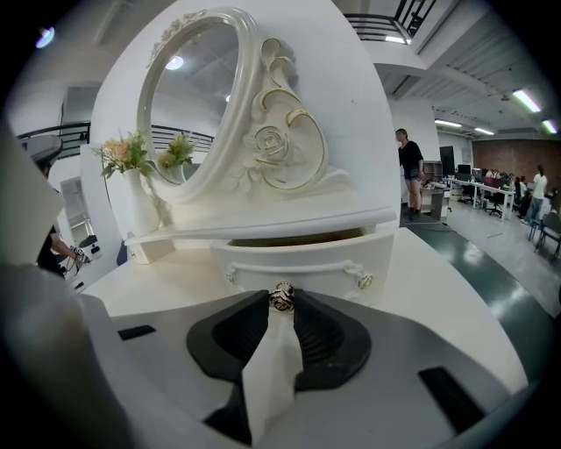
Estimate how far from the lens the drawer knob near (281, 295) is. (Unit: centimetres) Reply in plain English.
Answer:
The camera sees the drawer knob near (281, 295) at a depth of 10.1 cm.
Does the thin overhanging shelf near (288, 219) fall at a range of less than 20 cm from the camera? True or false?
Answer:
True.
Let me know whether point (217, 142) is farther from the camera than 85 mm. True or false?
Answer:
True.
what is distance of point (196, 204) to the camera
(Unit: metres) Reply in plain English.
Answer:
The range from the camera to point (196, 204) is 0.291 m.
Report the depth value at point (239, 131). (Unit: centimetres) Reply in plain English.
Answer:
The distance from the camera to point (239, 131) is 19.7 cm.
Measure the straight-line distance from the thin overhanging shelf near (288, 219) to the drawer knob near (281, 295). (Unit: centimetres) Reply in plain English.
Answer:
The 3D distance between the thin overhanging shelf near (288, 219) and the drawer knob near (281, 295) comes to 6.3 cm.
